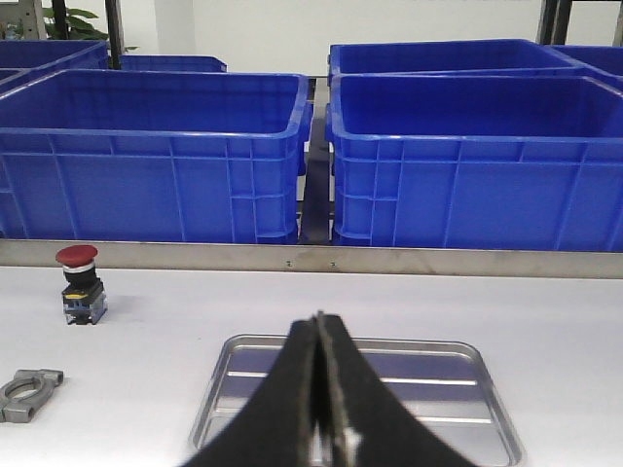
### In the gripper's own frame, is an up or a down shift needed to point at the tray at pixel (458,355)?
Down.

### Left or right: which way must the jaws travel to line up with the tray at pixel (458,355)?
Right.

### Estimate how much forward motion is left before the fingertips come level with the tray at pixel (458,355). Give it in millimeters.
278 millimeters.

